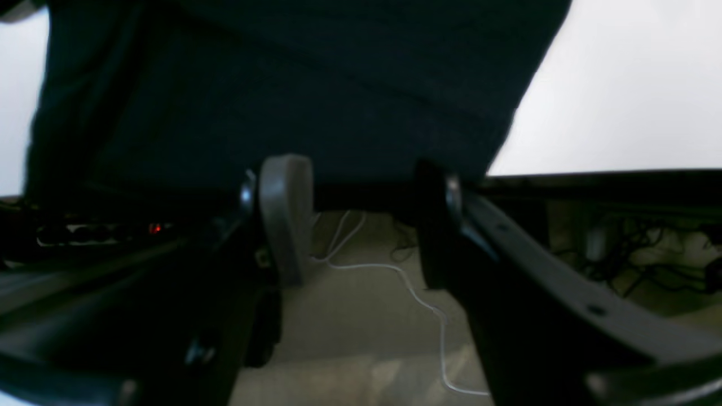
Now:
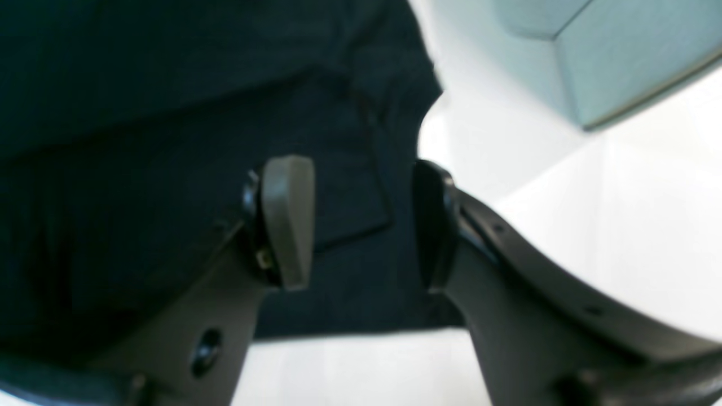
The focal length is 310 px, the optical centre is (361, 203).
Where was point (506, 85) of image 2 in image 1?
out of view
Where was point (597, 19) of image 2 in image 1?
out of view
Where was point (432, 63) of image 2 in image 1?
out of view
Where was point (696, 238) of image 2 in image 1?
out of view
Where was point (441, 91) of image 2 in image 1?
out of view
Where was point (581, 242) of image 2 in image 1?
out of view
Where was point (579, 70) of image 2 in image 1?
out of view
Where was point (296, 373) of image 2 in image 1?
out of view
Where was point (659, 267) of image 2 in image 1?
out of view
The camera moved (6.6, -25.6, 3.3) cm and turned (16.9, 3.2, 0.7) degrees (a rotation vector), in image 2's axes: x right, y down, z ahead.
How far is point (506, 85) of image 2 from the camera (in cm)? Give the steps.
Match in image 1: out of view, so can't triangulate
Depth: about 26.6 cm
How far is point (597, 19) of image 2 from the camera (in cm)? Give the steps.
Match in image 1: out of view, so can't triangulate
Depth: about 24.5 cm
